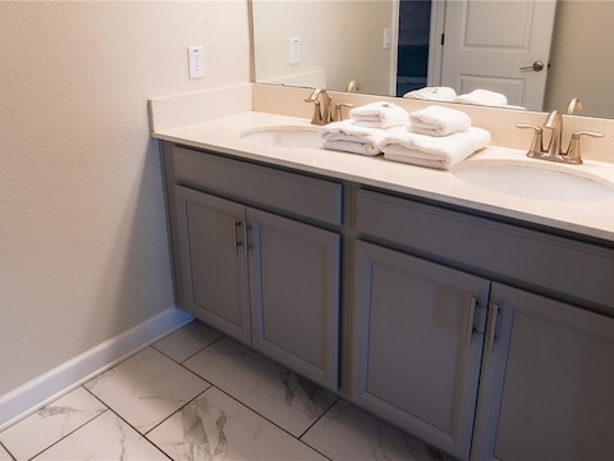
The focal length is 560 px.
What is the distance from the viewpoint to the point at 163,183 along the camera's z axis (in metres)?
2.06

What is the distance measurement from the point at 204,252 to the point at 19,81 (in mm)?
813

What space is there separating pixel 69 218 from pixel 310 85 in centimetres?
103

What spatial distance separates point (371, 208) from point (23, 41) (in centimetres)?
108

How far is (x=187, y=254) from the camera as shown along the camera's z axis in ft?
6.82

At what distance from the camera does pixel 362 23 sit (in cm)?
204

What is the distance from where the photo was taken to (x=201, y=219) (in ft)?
6.43

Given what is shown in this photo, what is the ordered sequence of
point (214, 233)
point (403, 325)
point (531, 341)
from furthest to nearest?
point (214, 233) → point (403, 325) → point (531, 341)

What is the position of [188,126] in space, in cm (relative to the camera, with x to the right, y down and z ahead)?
(-44, -39, 206)

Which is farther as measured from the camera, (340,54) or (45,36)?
(340,54)

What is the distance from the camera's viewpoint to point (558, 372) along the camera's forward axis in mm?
1266

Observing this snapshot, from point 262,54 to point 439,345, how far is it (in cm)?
139

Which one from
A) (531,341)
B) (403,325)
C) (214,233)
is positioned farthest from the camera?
(214,233)

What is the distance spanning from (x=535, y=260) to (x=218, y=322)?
1.22m

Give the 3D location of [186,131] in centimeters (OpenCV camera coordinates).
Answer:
(-43, -36, 198)

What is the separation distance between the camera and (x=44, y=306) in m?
1.78

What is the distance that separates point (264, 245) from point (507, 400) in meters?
0.84

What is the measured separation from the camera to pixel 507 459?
4.66 ft

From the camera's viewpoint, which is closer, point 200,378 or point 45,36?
point 45,36

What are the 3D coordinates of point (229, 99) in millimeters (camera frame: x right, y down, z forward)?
(-310, -523, 2210)

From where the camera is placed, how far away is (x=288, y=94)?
221 centimetres

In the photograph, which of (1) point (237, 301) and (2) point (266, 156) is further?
(1) point (237, 301)

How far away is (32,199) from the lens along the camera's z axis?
1.67 meters
